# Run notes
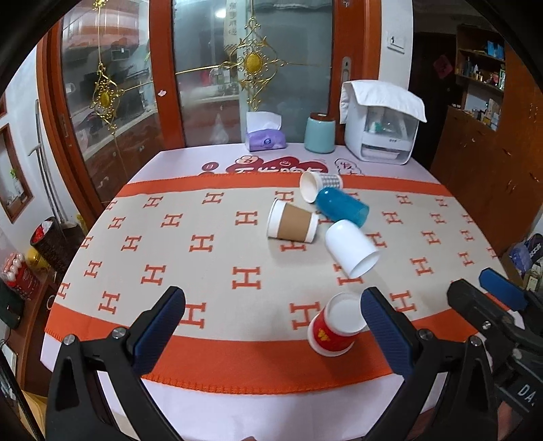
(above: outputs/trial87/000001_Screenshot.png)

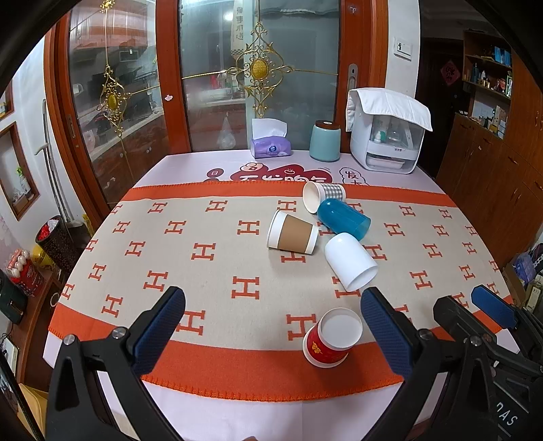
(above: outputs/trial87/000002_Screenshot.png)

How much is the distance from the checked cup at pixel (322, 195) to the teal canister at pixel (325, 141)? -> 12.5 inches
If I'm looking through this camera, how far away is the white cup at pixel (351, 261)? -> 12.3 inches
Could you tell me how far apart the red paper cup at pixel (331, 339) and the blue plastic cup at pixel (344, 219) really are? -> 9.7 inches
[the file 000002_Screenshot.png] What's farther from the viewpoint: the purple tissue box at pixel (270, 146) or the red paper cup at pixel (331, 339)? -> the purple tissue box
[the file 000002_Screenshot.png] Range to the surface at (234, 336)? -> 10.9 inches
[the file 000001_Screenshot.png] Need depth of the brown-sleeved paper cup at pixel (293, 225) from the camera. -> 14.1 inches
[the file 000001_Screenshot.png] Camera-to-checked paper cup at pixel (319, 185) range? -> 17.2 inches
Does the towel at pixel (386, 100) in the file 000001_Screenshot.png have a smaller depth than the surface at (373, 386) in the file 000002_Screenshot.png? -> no
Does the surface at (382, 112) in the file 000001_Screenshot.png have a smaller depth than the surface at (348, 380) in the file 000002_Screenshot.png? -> no
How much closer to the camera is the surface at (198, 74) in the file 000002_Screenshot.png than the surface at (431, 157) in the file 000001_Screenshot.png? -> 47.7 inches
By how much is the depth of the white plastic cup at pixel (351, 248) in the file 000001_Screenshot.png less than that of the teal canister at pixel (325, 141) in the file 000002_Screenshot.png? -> 13.2 inches
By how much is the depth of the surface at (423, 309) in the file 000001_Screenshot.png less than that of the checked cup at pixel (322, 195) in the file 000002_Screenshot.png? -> 6.7 inches
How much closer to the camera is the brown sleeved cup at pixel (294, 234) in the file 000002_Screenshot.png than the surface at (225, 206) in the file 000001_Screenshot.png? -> 4.3 inches
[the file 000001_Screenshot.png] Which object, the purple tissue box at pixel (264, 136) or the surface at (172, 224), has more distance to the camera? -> the purple tissue box at pixel (264, 136)
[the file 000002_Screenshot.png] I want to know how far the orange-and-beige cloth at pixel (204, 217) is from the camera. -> 18.6 inches
